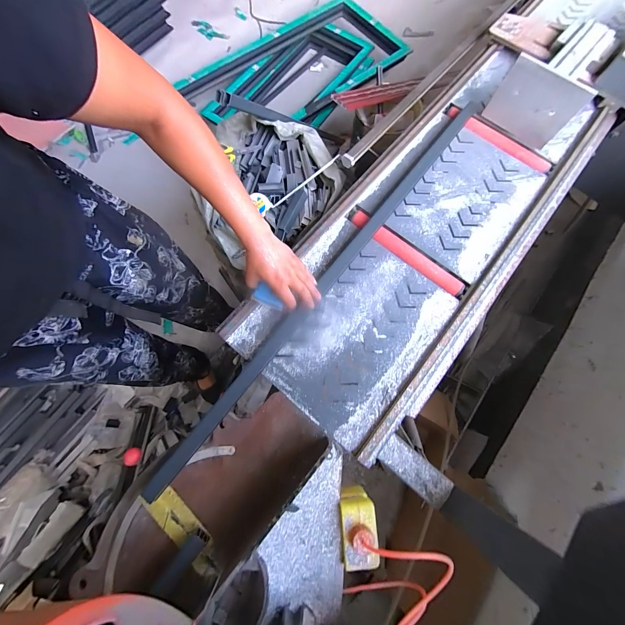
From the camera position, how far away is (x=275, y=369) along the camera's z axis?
1.971 ft

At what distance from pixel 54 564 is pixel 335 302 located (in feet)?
4.483

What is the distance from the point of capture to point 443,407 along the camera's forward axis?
3.623 ft

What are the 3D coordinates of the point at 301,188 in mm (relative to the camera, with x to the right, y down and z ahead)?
(-30, -336, 759)

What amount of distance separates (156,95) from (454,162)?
73.6 centimetres

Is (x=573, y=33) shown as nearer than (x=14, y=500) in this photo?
Yes

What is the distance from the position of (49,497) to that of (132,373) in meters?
0.812

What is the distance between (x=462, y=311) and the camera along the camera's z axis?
2.056 feet

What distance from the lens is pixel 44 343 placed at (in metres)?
0.428

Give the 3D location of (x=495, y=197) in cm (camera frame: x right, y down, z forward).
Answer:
(46.5, -29.5, 72.9)

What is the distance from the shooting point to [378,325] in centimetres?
63.4

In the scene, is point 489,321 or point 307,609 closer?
point 307,609

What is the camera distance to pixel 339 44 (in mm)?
1728

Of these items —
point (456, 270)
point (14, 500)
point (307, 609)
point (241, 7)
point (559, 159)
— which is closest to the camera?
point (307, 609)

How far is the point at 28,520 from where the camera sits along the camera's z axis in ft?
3.371

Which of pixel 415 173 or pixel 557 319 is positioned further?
pixel 557 319

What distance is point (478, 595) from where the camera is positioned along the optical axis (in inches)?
33.30

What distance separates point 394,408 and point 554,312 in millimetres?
1084

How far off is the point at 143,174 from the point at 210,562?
73.99 inches

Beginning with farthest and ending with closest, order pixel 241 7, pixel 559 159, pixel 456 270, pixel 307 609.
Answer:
pixel 241 7 → pixel 559 159 → pixel 456 270 → pixel 307 609

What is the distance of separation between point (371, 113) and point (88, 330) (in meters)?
1.391

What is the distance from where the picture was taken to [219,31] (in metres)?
1.824

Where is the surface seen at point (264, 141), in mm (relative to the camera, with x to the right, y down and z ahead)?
(-142, -508, 827)
